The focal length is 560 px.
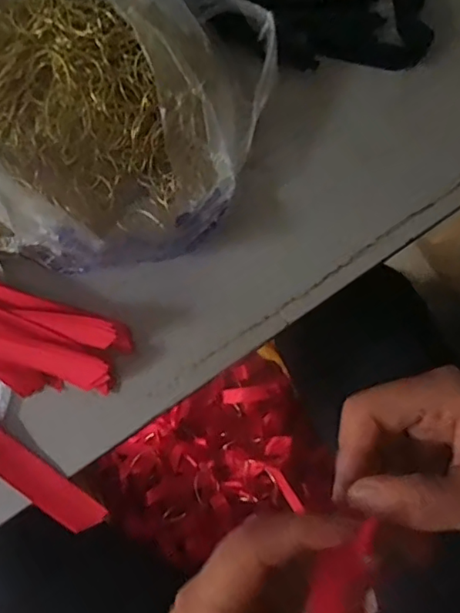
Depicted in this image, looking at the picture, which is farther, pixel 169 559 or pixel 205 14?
pixel 169 559

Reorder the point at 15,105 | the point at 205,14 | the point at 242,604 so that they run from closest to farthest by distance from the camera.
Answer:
1. the point at 242,604
2. the point at 15,105
3. the point at 205,14

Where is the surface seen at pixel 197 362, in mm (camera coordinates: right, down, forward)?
(-20, 33, 336)

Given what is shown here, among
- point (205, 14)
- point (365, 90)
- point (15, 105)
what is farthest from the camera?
point (365, 90)

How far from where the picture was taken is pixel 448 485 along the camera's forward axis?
0.237 meters

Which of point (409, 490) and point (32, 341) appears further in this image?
point (32, 341)

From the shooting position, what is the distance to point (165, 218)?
351 millimetres

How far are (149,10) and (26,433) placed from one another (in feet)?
0.855

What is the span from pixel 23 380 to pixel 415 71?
32.8cm

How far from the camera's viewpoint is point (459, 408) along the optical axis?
24.9 centimetres

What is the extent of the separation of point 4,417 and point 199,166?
19.0 centimetres

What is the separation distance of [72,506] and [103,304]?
114mm

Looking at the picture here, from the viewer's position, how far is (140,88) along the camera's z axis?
32.7 cm

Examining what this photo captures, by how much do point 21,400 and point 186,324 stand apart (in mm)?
106

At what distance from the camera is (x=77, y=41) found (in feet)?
1.039

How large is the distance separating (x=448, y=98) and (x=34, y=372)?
12.80 inches

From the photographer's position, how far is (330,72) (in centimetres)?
38.5

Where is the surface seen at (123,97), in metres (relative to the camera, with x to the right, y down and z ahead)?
(-0.064, -0.127, 0.325)

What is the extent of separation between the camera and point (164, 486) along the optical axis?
529 mm

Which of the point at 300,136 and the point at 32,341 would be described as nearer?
the point at 32,341

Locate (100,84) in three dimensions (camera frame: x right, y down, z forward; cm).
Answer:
(-7.7, -13.2, 31.7)

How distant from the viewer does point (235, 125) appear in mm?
341

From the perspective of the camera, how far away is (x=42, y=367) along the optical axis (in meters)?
0.317
